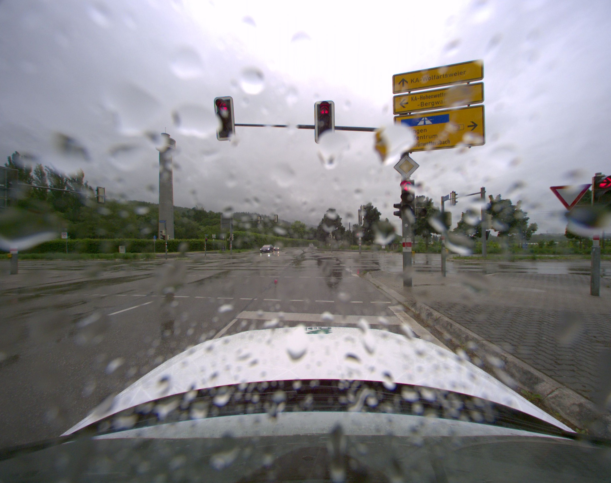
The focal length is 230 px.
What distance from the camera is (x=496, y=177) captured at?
687cm

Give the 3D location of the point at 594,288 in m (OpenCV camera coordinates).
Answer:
(8.98, 1.50, 7.21)

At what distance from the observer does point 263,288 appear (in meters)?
7.56

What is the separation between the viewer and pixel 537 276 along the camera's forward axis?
9174 millimetres

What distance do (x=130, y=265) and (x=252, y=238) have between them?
27.9 metres

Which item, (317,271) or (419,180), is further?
(317,271)

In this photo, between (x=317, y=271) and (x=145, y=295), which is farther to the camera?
(x=317, y=271)

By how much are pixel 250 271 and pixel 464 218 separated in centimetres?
5439

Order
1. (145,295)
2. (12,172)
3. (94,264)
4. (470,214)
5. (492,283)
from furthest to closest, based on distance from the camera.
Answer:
(470,214), (94,264), (12,172), (492,283), (145,295)

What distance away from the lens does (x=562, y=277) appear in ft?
28.4

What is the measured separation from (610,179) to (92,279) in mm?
19195

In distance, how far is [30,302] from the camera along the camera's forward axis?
6416 mm

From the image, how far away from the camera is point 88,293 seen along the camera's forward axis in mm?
7381

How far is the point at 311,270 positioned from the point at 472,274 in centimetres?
753

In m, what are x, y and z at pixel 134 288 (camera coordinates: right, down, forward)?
(-6.30, 1.71, 8.24)

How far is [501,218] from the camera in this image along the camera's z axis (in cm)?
3447

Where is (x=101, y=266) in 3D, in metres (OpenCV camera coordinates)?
(-24.07, 3.04, 26.46)

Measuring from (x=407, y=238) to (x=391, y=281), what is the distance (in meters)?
1.79

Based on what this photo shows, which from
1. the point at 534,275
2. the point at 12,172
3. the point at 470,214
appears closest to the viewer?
the point at 534,275

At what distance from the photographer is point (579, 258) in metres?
16.1

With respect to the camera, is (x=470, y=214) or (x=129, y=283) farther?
(x=470, y=214)

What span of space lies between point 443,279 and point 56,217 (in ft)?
384

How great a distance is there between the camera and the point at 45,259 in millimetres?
27301
